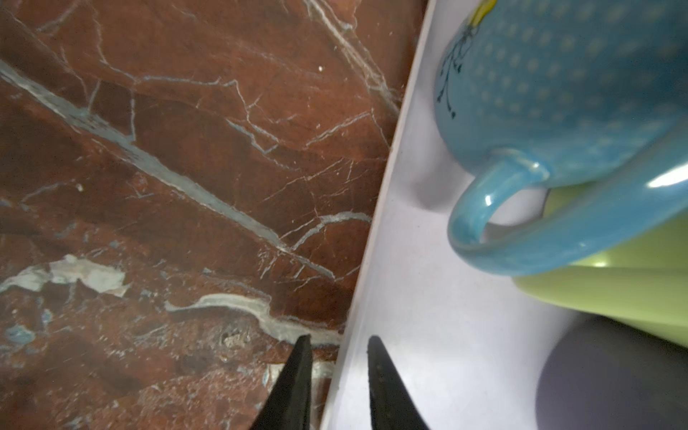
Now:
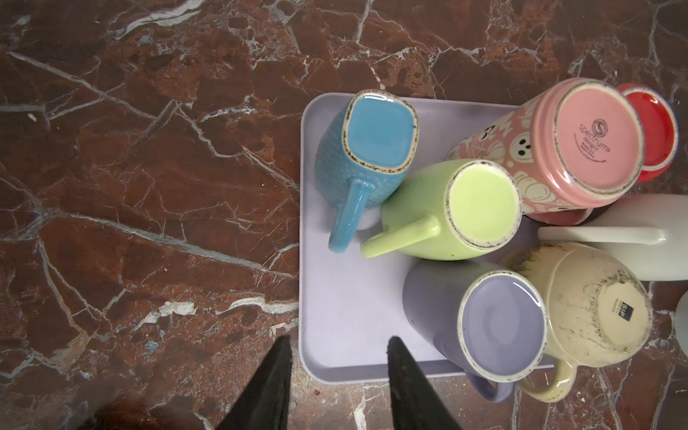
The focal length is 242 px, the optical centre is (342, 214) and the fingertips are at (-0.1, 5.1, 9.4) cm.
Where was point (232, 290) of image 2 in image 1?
[208, 270]
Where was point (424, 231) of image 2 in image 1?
out of view
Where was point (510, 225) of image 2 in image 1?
out of view
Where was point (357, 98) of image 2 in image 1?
out of view
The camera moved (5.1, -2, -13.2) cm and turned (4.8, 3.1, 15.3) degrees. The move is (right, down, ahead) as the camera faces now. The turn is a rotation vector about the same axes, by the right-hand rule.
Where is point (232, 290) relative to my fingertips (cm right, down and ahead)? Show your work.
In image 1: (208, 270)
Lens distortion: small, but non-square pixels can throw off triangulation
Depth by eye ≈ 23.6 cm
Right of the camera ≈ -10.8 cm
Down from the camera ≈ 7.0 cm
From the fingertips = (right, down, depth) - fingertips = (-10.8, 7.0, 23.6) - (-0.1, 5.1, 9.4) = (-10.7, 1.9, 14.2) cm
Between the fingers? no
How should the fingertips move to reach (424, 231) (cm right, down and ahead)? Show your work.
In image 1: out of view, so can't triangulate
Depth by eye ≈ 16.9 cm
Right of the camera = (x - centre x) · depth / focal length = (424 - 342) · 16.9 / 242 = 5.7 cm
Down from the camera = (y - centre y) · depth / focal length = (231 - 214) · 16.9 / 242 = 1.2 cm
From the fingertips = (right, down, depth) - fingertips = (5.7, 1.2, 16.9) - (-0.1, 5.1, 9.4) = (5.8, -3.9, 7.5) cm
Between the fingers? no
